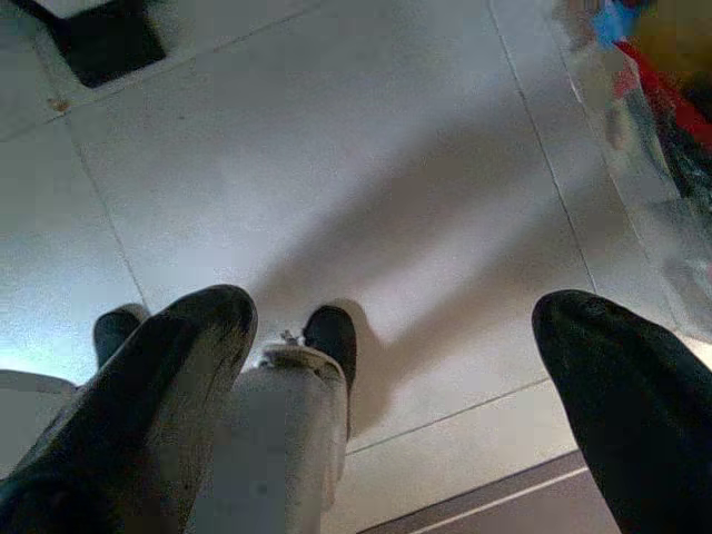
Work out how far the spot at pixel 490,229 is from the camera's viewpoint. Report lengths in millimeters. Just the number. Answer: 587
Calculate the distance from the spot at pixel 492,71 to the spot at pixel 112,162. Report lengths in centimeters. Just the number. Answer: 50
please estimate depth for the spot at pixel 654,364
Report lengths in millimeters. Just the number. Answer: 67
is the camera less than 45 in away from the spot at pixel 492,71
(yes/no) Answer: yes
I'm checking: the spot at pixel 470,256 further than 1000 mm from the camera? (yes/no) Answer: no
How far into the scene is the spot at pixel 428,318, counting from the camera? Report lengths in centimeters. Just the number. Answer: 60
